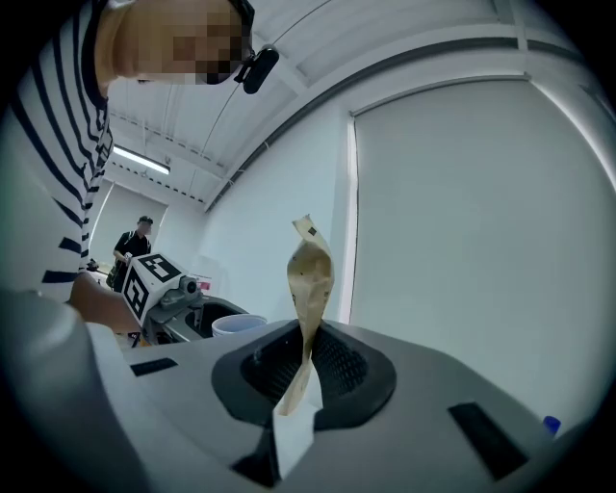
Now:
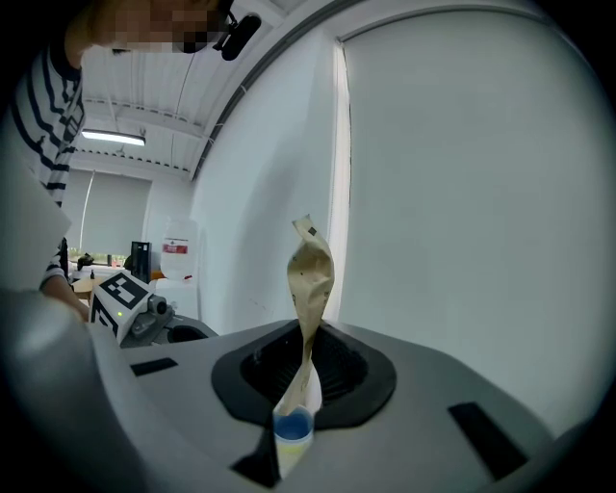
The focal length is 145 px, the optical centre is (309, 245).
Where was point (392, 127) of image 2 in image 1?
[387, 224]
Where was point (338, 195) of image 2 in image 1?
[348, 272]
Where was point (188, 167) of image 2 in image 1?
[204, 199]
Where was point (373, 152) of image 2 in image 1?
[373, 242]
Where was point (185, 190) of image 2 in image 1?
[199, 219]
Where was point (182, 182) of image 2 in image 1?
[196, 211]
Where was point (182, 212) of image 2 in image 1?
[193, 240]
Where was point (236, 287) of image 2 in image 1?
hidden
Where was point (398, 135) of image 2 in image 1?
[391, 231]
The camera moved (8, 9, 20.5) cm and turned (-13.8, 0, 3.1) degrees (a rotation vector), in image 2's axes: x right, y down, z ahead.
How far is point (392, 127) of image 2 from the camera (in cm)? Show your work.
In image 1: (387, 224)
Lens distortion: too large to triangulate
Depth ~ 29.7 cm
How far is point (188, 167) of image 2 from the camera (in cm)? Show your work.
In image 1: (204, 199)
Lens distortion: too large to triangulate
Depth ~ 257.3 cm
